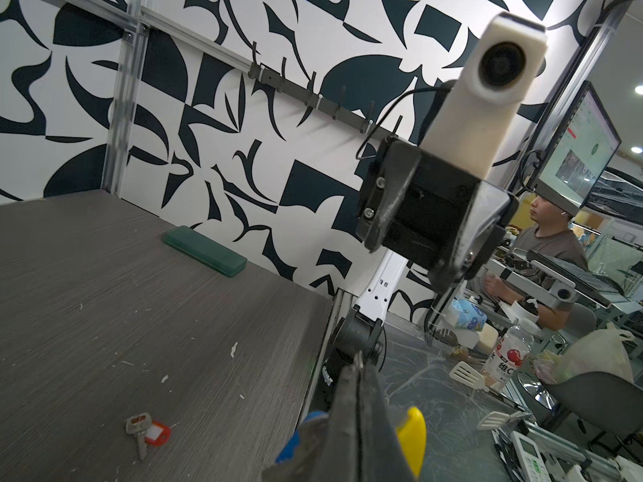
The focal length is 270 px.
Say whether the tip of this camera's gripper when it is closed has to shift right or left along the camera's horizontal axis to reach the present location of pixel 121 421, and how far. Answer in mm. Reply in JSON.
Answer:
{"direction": "left", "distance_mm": 258}

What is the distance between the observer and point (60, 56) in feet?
2.088

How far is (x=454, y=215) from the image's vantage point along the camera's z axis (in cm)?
17.6

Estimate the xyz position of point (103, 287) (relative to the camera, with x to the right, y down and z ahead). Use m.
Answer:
(-0.388, 0.078, 0.550)

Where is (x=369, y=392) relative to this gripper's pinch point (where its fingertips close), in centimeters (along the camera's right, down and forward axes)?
(0.2, -0.7, -1.8)

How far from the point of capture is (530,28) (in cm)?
11.9

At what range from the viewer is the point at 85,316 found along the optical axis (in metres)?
0.489

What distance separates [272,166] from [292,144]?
8.2 cm

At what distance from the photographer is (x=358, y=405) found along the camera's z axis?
0.074 meters

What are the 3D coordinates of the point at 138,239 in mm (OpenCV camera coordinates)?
(-424, -4, 702)

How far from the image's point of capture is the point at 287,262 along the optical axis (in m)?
0.856

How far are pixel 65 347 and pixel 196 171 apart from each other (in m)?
0.508

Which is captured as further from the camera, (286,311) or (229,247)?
(229,247)

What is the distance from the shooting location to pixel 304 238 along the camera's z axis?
818 millimetres

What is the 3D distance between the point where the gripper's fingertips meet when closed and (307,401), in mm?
444

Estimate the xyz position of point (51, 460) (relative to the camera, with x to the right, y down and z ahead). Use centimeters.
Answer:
(-28.0, 21.6, 33.6)

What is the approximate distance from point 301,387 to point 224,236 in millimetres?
517

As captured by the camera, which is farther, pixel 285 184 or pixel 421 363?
pixel 285 184

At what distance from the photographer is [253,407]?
17.74 inches

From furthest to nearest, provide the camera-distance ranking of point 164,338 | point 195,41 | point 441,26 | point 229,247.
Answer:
point 229,247 → point 195,41 → point 441,26 → point 164,338

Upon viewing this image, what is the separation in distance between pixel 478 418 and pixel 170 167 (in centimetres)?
100.8

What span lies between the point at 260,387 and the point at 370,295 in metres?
0.237

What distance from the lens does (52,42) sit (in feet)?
2.016

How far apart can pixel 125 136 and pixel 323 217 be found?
23.37 inches

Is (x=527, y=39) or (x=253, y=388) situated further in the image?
(x=253, y=388)

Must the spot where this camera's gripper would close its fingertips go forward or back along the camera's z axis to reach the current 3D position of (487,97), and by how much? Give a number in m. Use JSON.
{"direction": "forward", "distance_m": 0.046}

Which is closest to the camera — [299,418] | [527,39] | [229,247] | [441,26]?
[527,39]
